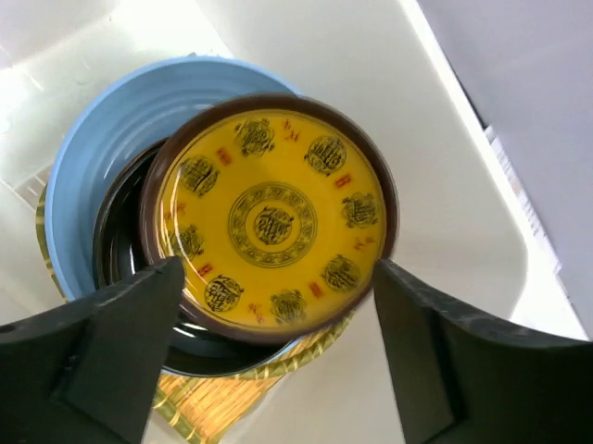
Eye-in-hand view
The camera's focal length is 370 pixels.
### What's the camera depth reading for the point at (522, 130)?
53 centimetres.

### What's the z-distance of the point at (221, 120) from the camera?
18 centimetres.

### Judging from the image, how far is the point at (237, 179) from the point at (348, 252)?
7 centimetres.

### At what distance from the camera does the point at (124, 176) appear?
20 centimetres.

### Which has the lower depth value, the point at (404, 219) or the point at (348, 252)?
The point at (348, 252).

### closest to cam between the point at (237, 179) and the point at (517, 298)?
The point at (237, 179).

